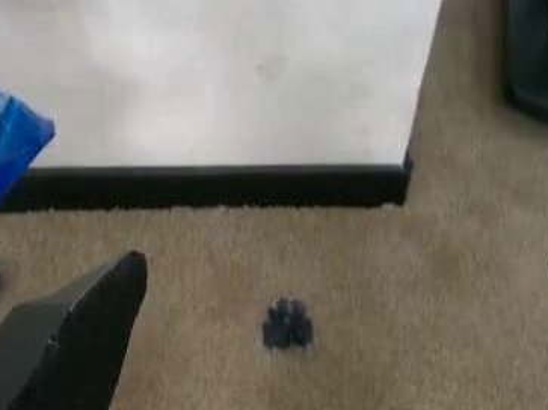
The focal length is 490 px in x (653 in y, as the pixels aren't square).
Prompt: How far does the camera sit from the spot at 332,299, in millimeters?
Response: The spot at 332,299 sits about 568 millimeters away.

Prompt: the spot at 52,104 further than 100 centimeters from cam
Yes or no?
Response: No.

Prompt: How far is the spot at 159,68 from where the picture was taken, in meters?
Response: 0.529 meters.

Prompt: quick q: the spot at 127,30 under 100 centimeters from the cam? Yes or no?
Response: Yes.

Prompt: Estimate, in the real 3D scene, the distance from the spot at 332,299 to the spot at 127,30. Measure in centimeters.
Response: Close to 30.7 centimeters.

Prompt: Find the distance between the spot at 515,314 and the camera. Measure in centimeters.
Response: Its depth is about 56.0 centimeters.

